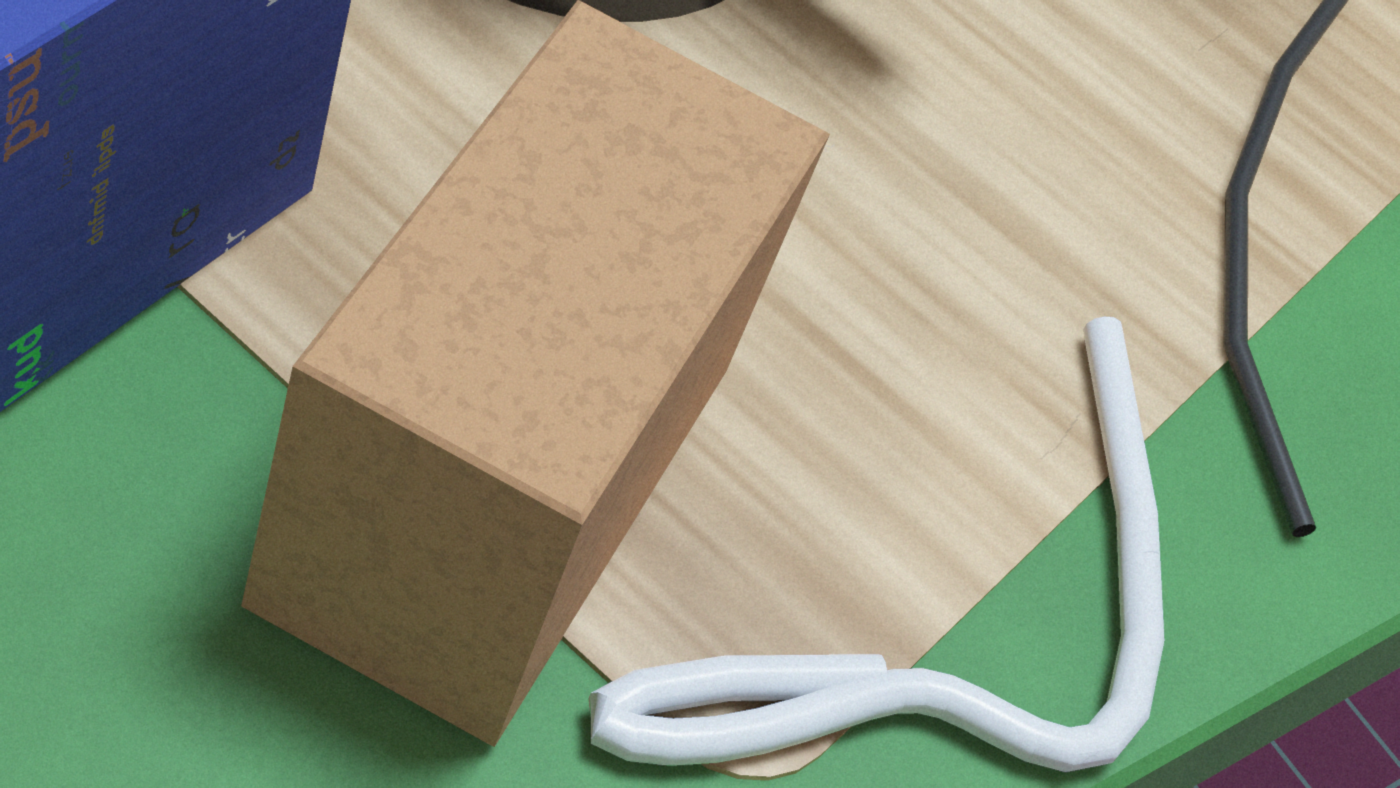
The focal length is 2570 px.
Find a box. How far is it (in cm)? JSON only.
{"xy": [523, 369], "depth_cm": 31.2}
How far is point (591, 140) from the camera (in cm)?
33.6
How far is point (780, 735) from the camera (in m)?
0.351
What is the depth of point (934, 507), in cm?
38.8
